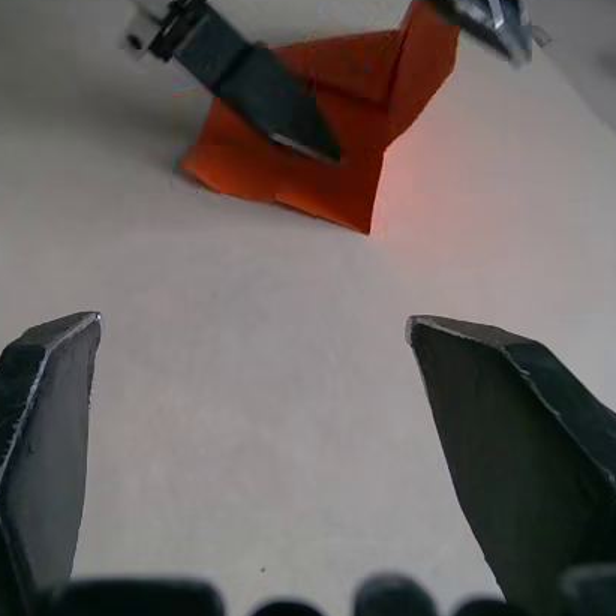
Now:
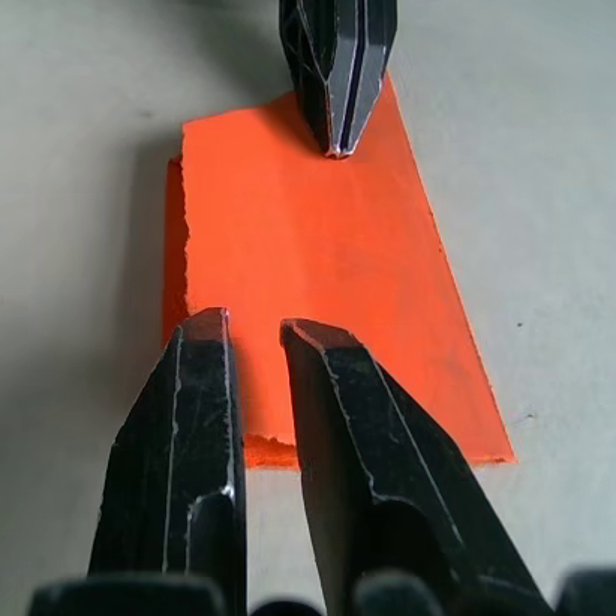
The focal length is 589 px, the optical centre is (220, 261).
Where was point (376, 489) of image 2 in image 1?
on the gripper
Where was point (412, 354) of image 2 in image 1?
out of view
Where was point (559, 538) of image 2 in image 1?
out of view
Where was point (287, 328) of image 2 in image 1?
on the gripper
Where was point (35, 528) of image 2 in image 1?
out of view
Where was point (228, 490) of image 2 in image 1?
on the gripper
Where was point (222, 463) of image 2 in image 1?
on the gripper
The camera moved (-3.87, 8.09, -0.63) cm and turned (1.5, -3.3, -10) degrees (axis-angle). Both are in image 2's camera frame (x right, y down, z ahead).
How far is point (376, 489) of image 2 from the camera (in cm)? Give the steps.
Match in image 1: it moves with the camera, so can't triangulate
Estimated depth ≈ 6.0 cm
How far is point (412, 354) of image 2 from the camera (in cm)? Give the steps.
Match in image 1: out of view, so can't triangulate
Estimated depth ≈ 12.8 cm
